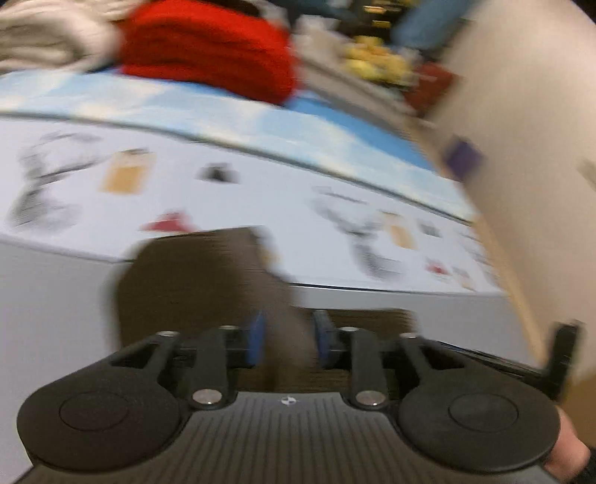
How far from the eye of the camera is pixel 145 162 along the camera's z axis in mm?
433

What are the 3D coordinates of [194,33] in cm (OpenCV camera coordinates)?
(-25.0, -56.3, 52.9)

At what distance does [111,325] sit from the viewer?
10.17 inches

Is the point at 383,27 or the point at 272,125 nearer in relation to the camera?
the point at 272,125

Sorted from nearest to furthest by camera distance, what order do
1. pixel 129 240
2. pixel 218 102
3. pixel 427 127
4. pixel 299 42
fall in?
pixel 129 240, pixel 218 102, pixel 299 42, pixel 427 127

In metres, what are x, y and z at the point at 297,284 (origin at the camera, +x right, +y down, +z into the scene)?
(0.010, 0.054, 0.424)

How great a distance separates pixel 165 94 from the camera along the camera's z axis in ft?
1.952

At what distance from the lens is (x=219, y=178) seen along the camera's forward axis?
0.495 m

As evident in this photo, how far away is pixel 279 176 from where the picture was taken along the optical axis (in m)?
0.585

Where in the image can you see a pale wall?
[529, 149]

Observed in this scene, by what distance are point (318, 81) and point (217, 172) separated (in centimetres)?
100.1

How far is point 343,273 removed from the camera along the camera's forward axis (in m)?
0.484

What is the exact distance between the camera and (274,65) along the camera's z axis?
0.662 metres

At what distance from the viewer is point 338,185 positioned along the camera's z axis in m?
0.676

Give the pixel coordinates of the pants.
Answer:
[194,283]

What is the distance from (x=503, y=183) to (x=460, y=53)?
0.843 m

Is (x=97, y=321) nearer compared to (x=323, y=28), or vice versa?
(x=97, y=321)

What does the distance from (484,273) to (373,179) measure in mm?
526

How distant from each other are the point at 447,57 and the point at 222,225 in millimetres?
1800
